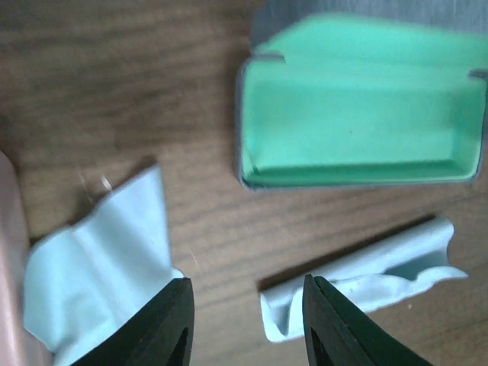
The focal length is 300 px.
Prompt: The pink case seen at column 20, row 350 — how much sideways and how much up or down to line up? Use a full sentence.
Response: For the TCP to aim directly at the pink case seen at column 20, row 350, the required in-plane correction is 0.100 metres to the left and 0.049 metres down.

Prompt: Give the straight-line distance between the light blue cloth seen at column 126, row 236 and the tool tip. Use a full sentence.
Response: Measured from the fingertips, the light blue cloth seen at column 126, row 236 is 0.083 metres away.

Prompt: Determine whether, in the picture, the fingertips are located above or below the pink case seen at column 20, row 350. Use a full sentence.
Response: In the picture, the fingertips are above the pink case seen at column 20, row 350.

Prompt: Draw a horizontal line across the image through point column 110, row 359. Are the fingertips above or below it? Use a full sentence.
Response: In the image, the fingertips are above point column 110, row 359.

